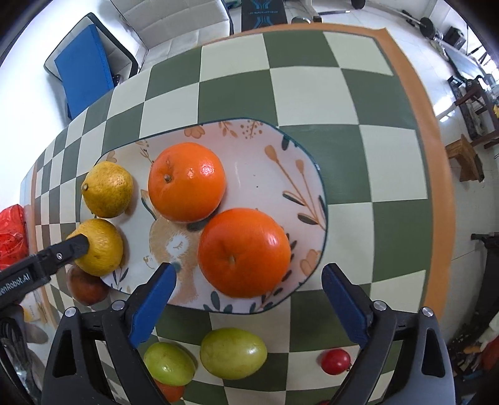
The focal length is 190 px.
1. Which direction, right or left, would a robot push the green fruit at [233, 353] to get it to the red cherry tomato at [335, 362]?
right
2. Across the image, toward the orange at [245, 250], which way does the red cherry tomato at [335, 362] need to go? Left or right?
left
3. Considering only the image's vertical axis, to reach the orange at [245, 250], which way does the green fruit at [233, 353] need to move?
up
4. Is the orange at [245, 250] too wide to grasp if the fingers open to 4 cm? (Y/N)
Y
